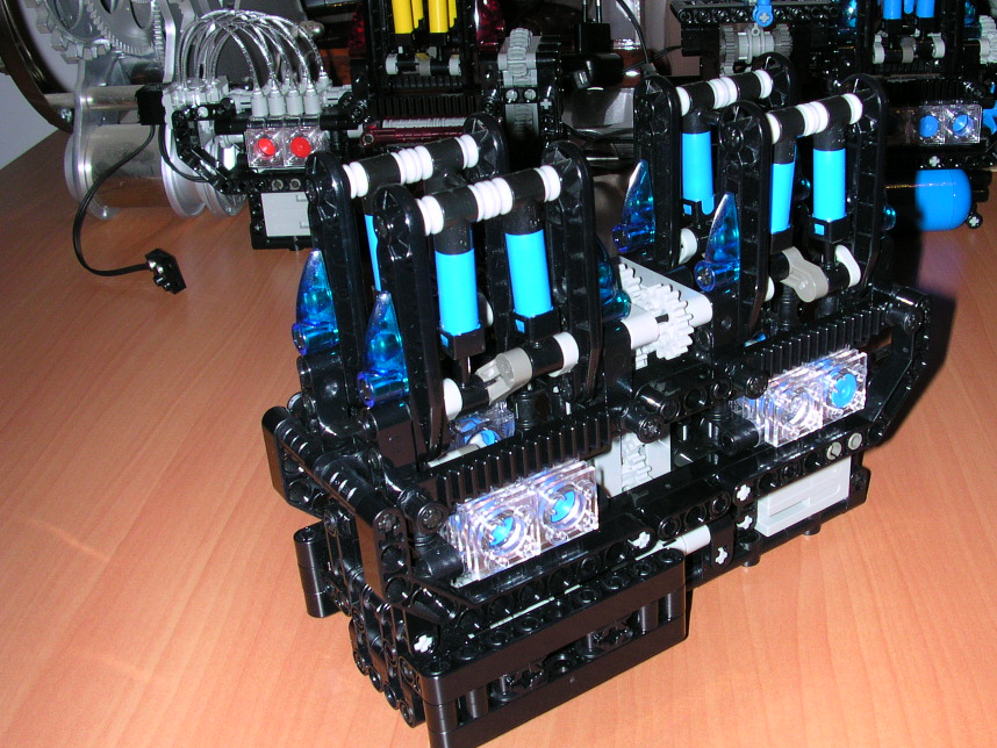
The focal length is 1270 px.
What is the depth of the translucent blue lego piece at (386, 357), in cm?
25.4
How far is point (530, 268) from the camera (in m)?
0.263
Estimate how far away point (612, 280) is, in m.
0.279
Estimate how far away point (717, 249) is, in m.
0.295
